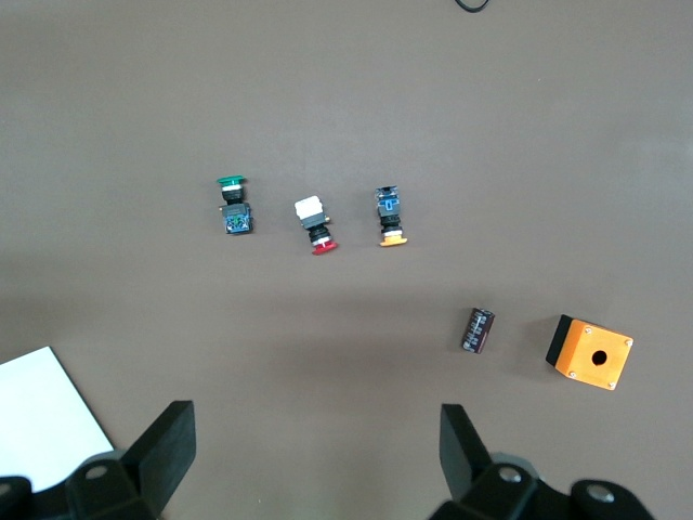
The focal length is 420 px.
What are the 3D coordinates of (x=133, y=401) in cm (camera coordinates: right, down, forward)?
(-33.4, 21.7, 64.5)

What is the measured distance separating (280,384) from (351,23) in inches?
21.09

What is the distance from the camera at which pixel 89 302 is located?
62.8 centimetres

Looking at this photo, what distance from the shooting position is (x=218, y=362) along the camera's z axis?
2.095 ft

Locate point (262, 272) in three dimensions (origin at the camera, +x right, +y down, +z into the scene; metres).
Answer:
(-0.129, 0.016, 0.623)

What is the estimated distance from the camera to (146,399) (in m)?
0.645

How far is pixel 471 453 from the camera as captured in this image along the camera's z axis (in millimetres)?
116

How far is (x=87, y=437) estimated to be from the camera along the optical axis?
24.14 inches

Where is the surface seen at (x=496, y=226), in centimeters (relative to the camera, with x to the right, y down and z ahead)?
(21.6, -5.1, 61.4)

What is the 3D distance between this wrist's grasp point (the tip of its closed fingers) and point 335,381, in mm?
494

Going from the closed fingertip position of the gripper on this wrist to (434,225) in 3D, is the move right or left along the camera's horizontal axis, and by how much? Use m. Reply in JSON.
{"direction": "right", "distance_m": 0.136}

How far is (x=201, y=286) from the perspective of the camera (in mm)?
625

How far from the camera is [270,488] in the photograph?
2.170 ft

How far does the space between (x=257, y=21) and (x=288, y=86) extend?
9.9 cm

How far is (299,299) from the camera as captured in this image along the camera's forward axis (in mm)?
627

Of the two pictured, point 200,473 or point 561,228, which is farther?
point 200,473

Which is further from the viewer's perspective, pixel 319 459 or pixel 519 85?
pixel 319 459

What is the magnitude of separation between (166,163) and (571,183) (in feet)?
1.934

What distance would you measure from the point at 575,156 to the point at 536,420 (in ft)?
1.325

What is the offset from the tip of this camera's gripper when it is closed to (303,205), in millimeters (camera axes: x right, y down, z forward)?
(-53, -138, 421)

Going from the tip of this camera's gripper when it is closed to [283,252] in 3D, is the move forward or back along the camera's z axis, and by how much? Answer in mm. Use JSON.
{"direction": "forward", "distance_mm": 456}

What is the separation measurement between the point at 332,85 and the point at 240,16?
15.9 cm

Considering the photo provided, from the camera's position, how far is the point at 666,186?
606 mm

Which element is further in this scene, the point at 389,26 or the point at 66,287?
the point at 66,287

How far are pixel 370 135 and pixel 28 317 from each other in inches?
22.97
